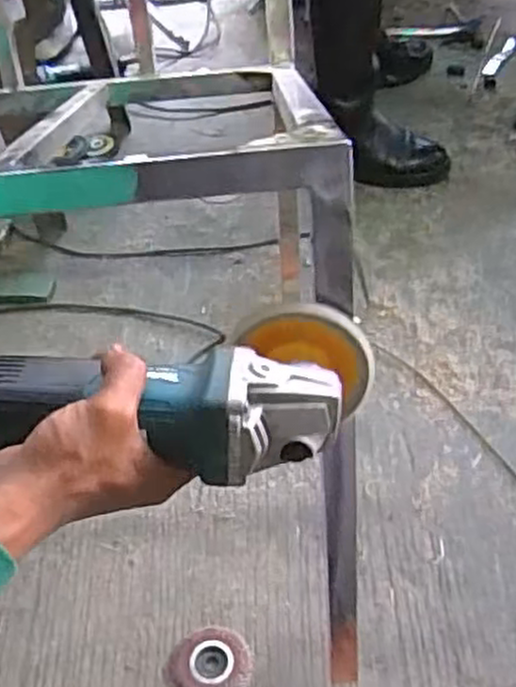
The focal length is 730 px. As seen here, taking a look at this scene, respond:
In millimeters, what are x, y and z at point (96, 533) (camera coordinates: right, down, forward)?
(-224, 264, 982)

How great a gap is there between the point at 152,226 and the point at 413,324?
0.56 meters

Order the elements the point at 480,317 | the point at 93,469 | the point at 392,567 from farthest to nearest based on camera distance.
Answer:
the point at 480,317, the point at 392,567, the point at 93,469

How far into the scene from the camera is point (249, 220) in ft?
4.74

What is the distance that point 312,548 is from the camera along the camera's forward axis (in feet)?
3.04

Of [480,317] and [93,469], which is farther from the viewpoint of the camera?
[480,317]

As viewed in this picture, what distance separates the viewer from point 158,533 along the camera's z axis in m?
0.96

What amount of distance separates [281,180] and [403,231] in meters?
1.00

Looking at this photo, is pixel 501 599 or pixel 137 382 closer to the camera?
pixel 137 382

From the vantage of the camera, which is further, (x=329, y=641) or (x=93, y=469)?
(x=329, y=641)

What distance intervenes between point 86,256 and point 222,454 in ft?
3.39

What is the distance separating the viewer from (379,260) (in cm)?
132.0

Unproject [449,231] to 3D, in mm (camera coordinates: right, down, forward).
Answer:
(355, -201, 1406)

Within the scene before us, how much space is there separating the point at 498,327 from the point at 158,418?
0.91 m

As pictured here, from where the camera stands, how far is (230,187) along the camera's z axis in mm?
460

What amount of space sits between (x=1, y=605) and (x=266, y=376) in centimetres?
64.6

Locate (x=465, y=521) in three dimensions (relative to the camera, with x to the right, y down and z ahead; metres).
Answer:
(0.272, 0.236, 0.943)

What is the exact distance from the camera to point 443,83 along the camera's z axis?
1.77m

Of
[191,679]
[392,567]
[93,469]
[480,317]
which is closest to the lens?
[93,469]

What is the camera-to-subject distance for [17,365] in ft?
1.48

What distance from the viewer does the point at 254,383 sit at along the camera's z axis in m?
0.43

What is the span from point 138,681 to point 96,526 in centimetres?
24.4

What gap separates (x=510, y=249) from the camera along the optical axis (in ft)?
4.44
